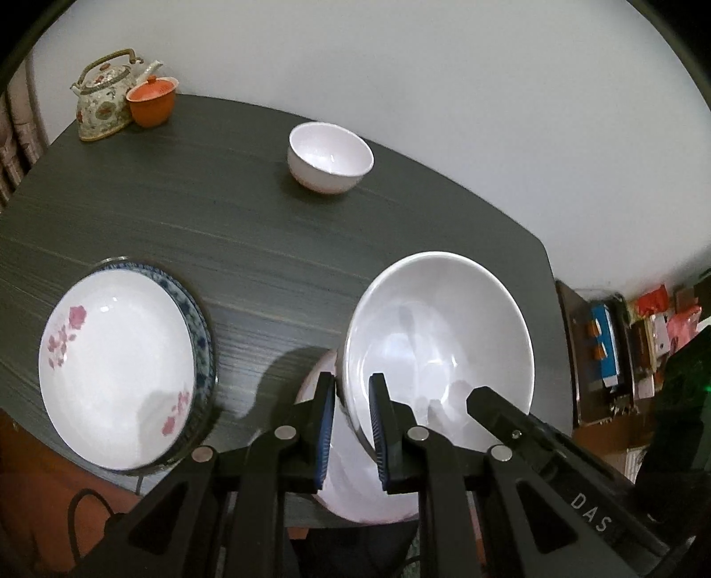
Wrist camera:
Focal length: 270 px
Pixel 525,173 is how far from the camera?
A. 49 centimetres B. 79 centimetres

A. 49 centimetres

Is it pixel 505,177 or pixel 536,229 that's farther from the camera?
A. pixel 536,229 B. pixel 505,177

A. pixel 536,229

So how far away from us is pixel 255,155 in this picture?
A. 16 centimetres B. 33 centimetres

B. 33 centimetres

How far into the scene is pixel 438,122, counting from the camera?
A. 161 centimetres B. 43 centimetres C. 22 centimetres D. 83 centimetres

B. 43 centimetres

